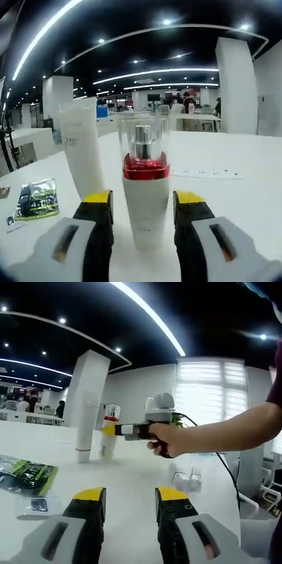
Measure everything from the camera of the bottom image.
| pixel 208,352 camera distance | 2.23 m |
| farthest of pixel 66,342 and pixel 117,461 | pixel 66,342 |
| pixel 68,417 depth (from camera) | 2.41 m |
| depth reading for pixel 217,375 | 2.15 m |
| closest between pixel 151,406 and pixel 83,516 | pixel 83,516 |
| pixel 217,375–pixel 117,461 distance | 2.75 m |
